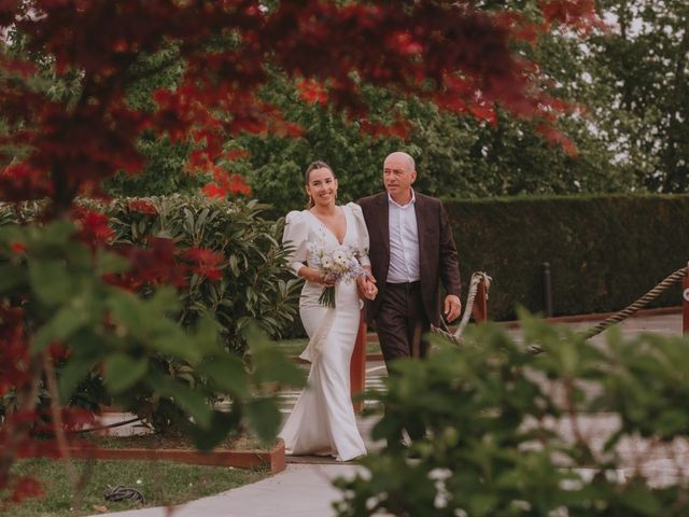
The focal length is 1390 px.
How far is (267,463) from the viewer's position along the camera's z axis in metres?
8.69

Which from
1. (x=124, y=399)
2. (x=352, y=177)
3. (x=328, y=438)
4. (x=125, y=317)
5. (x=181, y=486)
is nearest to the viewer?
(x=125, y=317)

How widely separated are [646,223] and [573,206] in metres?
2.65

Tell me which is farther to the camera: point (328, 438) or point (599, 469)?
point (328, 438)

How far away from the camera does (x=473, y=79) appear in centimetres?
390

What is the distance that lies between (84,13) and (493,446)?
152cm

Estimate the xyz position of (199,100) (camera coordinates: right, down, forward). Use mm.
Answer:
(-437, -476, 4184)

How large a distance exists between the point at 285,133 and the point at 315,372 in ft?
16.2

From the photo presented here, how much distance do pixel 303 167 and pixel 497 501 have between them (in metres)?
25.7

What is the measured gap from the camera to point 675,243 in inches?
1278

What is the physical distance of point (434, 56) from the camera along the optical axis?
3660mm

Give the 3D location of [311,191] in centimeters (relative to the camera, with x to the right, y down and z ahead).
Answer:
(-23, -48, 980)

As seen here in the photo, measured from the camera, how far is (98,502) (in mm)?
7531

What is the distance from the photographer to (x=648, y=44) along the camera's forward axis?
4394cm

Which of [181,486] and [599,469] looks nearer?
[599,469]

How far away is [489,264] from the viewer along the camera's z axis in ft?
92.4

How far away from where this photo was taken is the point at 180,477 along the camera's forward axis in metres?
8.20

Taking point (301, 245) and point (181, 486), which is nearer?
point (181, 486)

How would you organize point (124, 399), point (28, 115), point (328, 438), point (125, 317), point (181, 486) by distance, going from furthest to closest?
point (328, 438), point (181, 486), point (28, 115), point (124, 399), point (125, 317)

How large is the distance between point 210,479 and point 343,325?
1.90m

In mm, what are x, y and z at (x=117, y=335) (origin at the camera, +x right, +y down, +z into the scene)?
(-473, 161, 2893)

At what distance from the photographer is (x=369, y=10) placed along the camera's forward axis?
3590 mm

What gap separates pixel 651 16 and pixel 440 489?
42.2 meters
